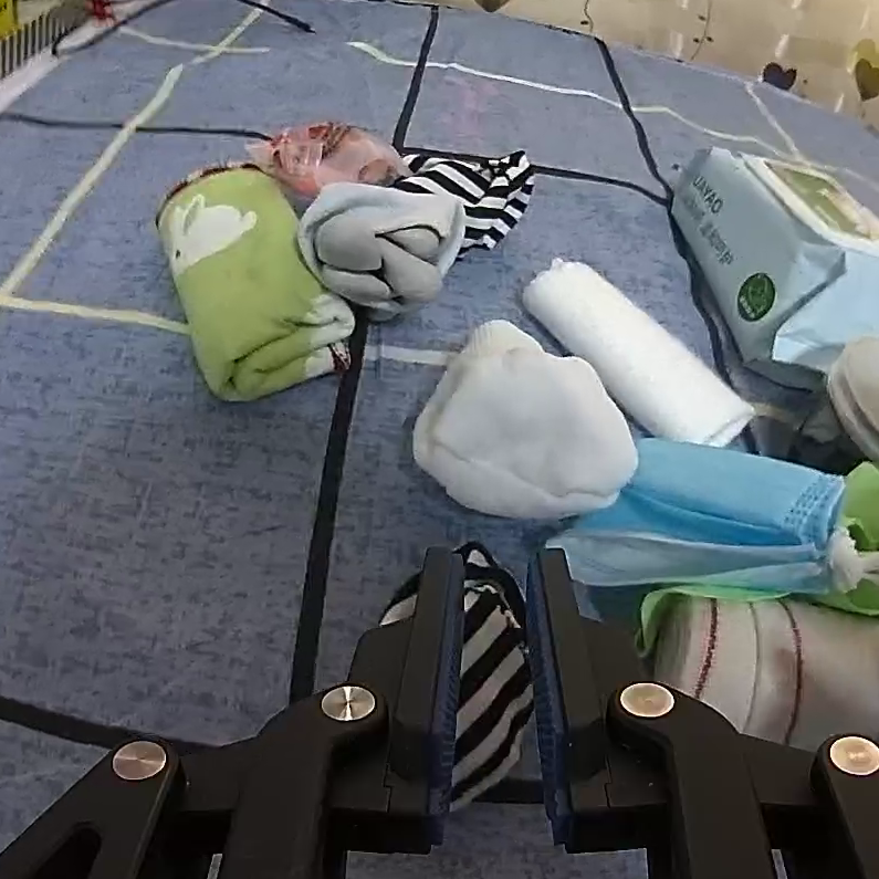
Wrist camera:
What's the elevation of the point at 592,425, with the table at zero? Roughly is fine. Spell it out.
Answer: five centimetres
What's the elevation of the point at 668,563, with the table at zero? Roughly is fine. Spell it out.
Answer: four centimetres
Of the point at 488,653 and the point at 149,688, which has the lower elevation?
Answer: the point at 149,688
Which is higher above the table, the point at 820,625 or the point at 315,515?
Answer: the point at 820,625
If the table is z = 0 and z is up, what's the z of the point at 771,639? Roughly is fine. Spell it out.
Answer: four centimetres
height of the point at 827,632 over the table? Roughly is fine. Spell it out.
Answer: four centimetres
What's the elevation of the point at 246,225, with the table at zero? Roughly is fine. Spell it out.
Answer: three centimetres
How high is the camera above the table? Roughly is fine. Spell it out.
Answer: nineteen centimetres
